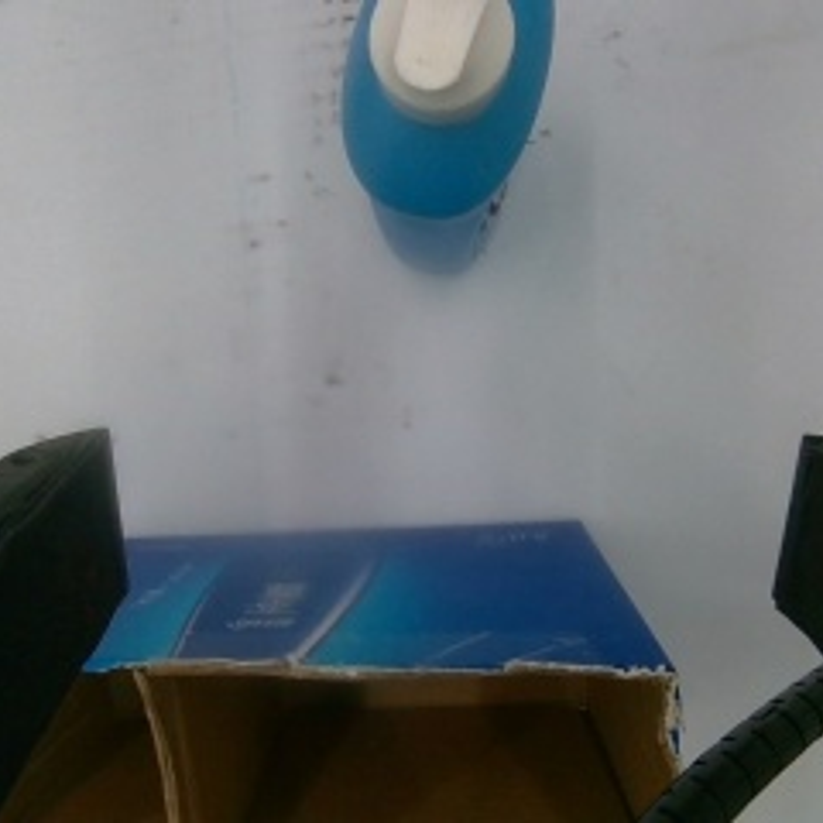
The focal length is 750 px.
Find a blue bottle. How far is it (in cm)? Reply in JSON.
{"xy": [447, 66], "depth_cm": 17.5}
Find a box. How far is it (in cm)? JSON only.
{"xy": [420, 653], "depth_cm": 22.4}
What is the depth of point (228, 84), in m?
0.379
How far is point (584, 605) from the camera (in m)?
0.263
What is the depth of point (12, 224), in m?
0.392
